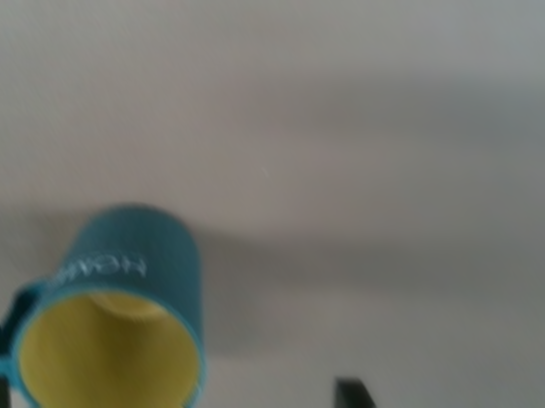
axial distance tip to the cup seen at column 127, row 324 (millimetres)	164
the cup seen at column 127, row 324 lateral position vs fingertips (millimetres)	39 left
